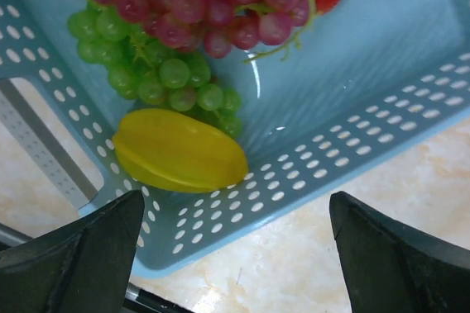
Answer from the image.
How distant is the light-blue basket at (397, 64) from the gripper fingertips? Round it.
18 centimeters

